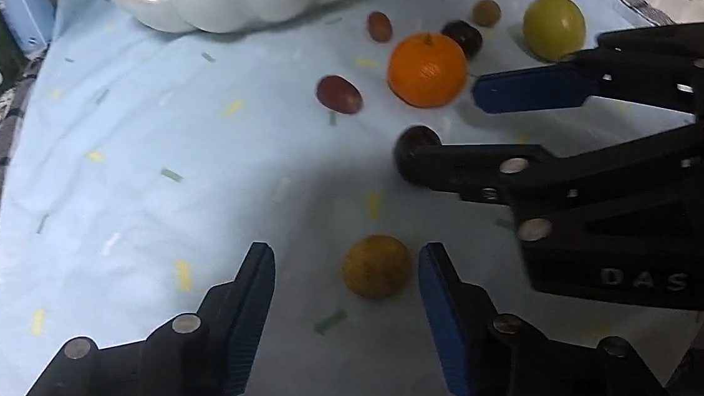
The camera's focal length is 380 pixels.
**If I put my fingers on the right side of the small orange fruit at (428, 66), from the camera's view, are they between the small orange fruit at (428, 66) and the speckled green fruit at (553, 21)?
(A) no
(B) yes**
B

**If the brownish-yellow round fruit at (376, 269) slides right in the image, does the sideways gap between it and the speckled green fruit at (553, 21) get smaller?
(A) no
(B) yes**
B

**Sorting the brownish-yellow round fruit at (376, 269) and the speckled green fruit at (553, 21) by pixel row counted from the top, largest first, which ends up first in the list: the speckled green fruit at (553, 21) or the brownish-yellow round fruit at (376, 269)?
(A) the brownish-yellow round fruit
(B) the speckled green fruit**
A

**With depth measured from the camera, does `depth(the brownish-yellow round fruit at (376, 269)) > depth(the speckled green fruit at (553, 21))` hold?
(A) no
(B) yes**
A

